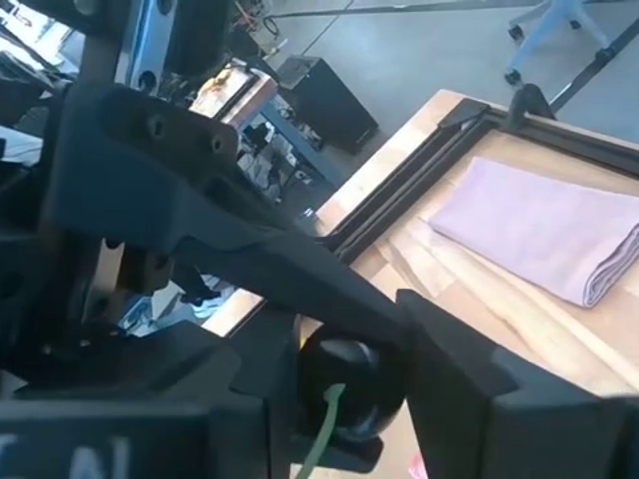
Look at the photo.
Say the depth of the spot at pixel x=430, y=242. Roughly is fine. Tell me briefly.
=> That's 22 inches.
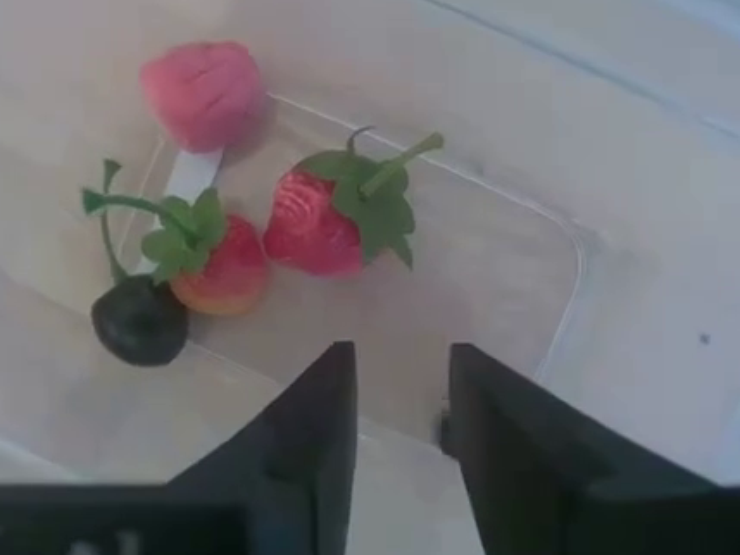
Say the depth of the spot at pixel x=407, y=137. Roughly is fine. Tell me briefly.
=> That's 6 inches.
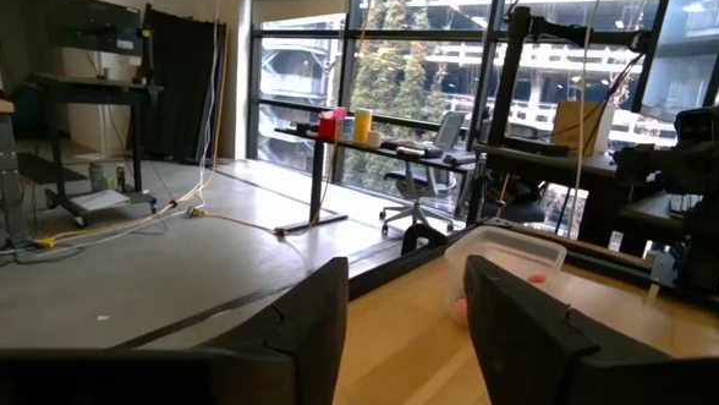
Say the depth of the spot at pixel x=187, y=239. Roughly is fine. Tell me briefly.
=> That's 105 inches.
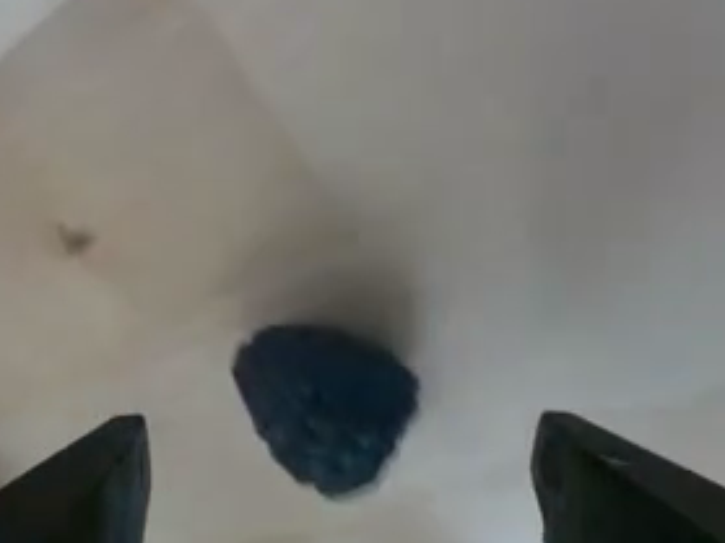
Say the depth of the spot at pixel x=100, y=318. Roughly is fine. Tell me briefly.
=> That's 5 inches.
